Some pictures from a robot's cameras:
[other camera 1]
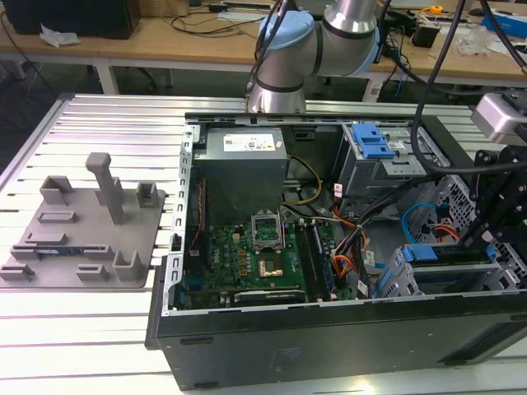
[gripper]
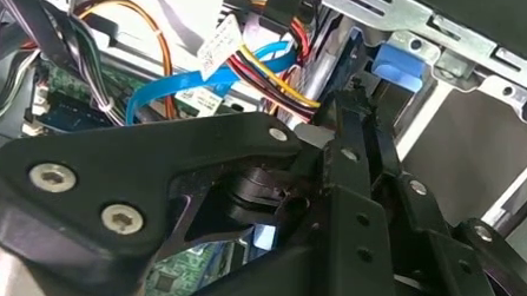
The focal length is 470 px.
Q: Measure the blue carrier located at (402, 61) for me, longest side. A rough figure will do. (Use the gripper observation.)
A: That's around 16 mm.
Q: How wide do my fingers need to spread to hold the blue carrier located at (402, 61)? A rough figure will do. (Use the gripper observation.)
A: Around 10 mm across.
